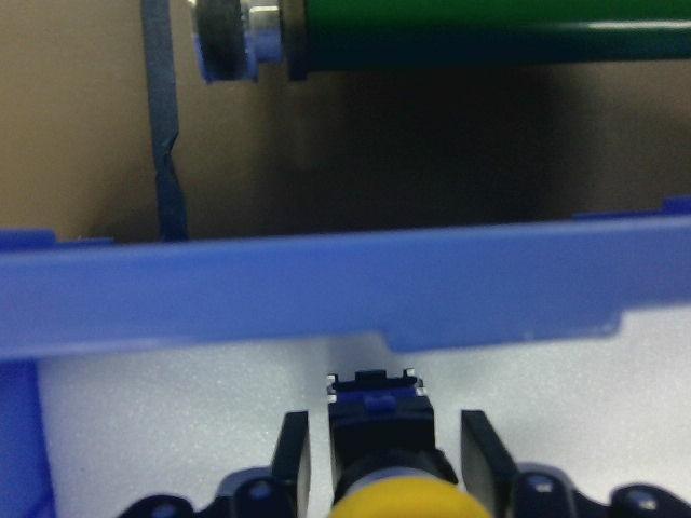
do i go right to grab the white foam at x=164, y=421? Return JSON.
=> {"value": false}
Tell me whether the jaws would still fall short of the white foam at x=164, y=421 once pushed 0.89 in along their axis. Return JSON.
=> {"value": false}
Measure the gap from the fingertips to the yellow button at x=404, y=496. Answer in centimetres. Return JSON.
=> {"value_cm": 5.6}
